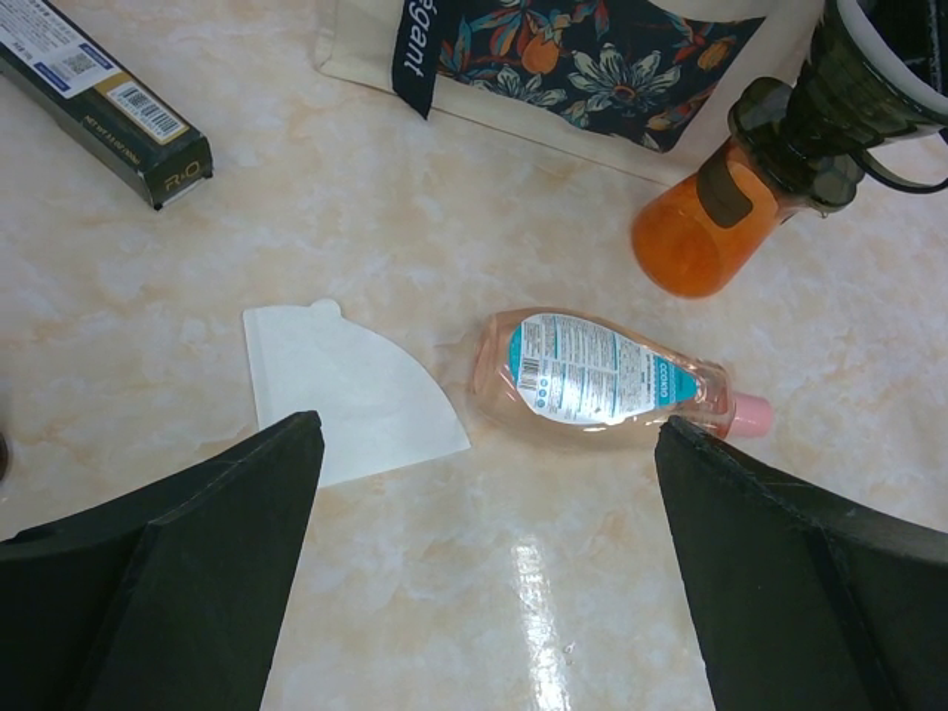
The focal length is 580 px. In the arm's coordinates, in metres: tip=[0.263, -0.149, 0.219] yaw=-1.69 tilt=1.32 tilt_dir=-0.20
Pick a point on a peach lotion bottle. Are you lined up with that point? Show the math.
Peach lotion bottle: at (600, 371)
Spot straight below the gripper: (377, 536)
Error right in the image ≈ 0.118 m
Error up in the image ≈ 0.094 m
Image right, in the arm's axes = (cos(yaw), sin(yaw)) = (cos(-1.69), sin(-1.69)) = (-0.119, -0.993)
Image up, in the arm's axes = (-sin(yaw), cos(yaw)) = (0.993, -0.119)
Move = error right × image right + error up × image up = 0.118 × (-0.119, -0.993) + 0.094 × (0.993, -0.119) = (0.079, -0.128) m
Target = tip + move = (0.263, -0.149) + (0.079, -0.128) = (0.342, -0.277) m
Distance to move = √(0.079² + (-0.128)²) = 0.150 m
Lined up (within 0.02 m)? 0.150 ≥ 0.02, so no
